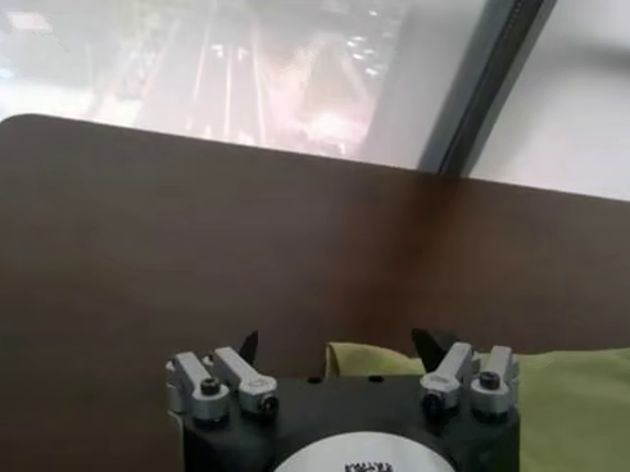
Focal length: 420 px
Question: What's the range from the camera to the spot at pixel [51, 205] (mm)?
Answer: ~302 millimeters

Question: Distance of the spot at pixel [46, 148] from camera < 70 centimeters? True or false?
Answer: true

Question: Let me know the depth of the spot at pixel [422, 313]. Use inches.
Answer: ~11.7 inches

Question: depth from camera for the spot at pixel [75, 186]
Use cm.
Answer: ~32.4 centimeters

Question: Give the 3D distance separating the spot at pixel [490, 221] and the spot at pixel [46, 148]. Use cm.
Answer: ~40.8 centimeters

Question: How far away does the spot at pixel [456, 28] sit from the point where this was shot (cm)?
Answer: ~54.7 centimeters

